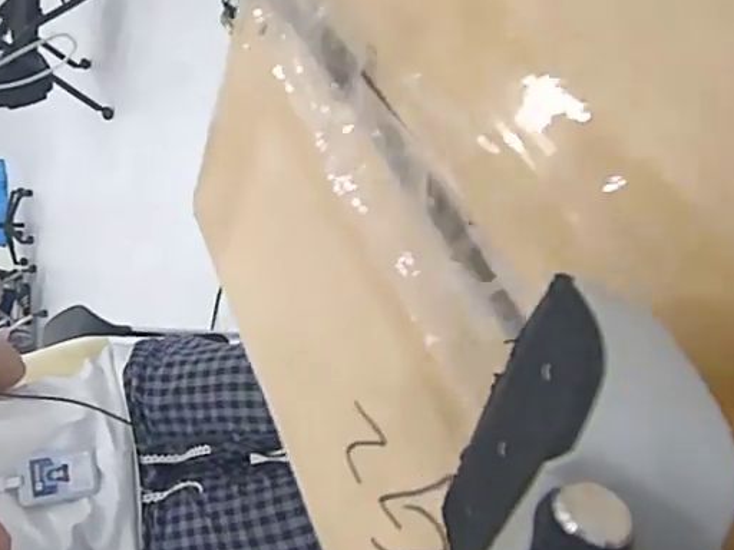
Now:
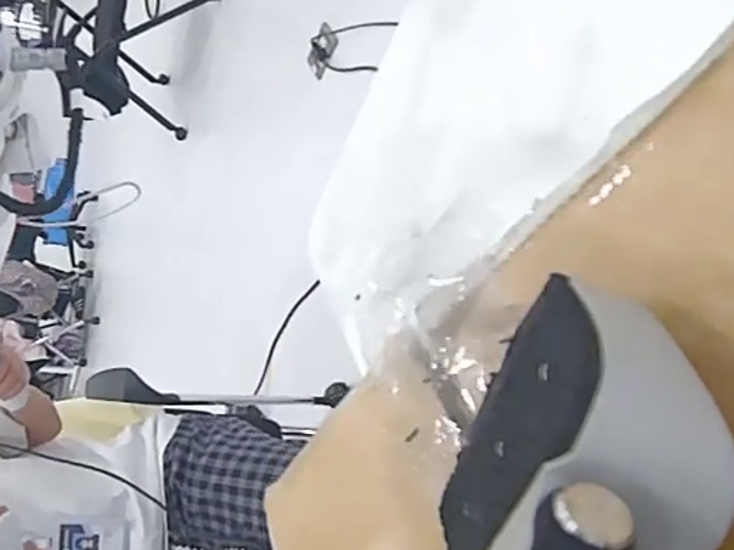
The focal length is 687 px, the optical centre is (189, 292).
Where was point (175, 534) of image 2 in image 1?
[142, 445]
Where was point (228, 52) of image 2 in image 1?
[145, 29]
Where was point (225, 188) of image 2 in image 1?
[156, 160]
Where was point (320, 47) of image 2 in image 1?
[231, 6]
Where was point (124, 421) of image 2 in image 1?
[82, 356]
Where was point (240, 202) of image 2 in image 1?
[171, 171]
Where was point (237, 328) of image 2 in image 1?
[183, 292]
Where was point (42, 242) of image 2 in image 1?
out of view
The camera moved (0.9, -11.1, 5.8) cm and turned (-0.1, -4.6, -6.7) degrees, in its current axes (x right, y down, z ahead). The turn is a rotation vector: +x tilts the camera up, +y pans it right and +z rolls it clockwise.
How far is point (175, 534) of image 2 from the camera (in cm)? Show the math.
In image 1: (142, 445)
Lens distortion: small
Without the rotation = (142, 445) rotated by (0.1, 4.6, 6.7) degrees = (180, 440)
Disparity in y = 440 - 534 = -94 px
Pixels from centre = 440 - 292 = 148 px
Depth = (focal length × move down - pixels from centre × move ahead) / disparity = (687 × (-11.1) - 148 × 5.8) / (-94) = (-7625.7 - 858.4) / (-94) = -8484.1 / (-94) = 90.3 cm
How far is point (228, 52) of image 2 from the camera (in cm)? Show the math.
In image 1: (145, 29)
Lens distortion: small
Without the rotation = (145, 29) rotated by (0.1, 4.6, 6.7) degrees = (231, 28)
Disparity in y = 28 - 52 = -24 px
Pixels from centre = 28 - 292 = -264 px
Depth = (focal length × move down - pixels from centre × move ahead) / disparity = (687 × (-11.1) - (-264) × 5.8) / (-24) = (-7625.7 - (-1531.2)) / (-24) = -6094.5 / (-24) = 253.9 cm
